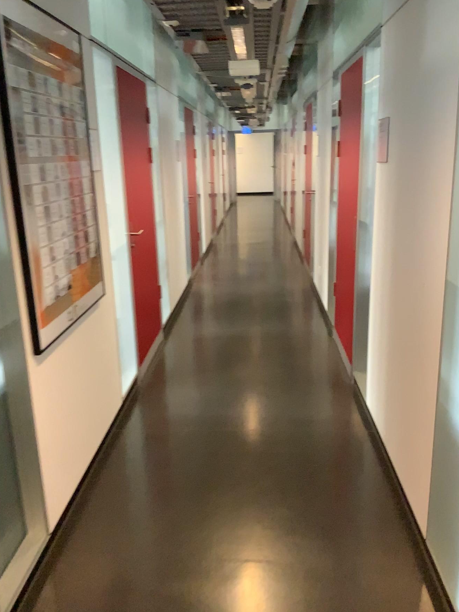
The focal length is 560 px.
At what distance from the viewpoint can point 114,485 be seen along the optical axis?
2.74 metres

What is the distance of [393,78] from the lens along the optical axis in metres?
2.53

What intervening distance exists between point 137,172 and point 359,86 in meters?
1.67

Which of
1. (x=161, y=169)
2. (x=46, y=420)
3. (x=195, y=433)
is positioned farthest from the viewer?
(x=161, y=169)

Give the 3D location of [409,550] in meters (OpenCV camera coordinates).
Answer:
(0.72, 0.98, 2.24)

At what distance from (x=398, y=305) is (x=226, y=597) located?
56.3 inches

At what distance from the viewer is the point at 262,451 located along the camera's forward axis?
3.04 metres

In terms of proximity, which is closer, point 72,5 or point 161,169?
point 72,5

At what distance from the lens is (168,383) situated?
398cm

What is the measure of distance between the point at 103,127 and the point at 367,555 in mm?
2593

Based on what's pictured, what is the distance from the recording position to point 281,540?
2.33m

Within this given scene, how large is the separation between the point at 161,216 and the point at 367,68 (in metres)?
2.18

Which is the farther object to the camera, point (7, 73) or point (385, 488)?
point (385, 488)

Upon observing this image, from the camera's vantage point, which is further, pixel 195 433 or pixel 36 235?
pixel 195 433

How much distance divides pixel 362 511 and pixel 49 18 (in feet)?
8.20

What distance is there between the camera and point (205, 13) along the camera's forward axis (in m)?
3.30

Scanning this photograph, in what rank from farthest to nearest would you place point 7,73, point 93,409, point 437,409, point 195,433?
point 195,433, point 93,409, point 437,409, point 7,73

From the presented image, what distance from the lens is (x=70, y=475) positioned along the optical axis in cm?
253

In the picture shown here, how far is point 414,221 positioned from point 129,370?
7.17ft

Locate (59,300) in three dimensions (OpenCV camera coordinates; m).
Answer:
(-0.72, -0.02, 2.34)

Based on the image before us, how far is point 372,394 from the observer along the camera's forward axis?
10.6 feet

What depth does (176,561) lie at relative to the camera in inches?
87.7

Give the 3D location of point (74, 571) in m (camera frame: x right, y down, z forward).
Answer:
(-0.61, 1.05, 2.19)
